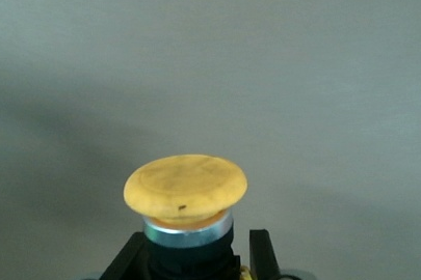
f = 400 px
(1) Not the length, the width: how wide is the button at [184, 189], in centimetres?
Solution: 3.8
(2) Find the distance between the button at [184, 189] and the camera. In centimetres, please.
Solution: 12.1
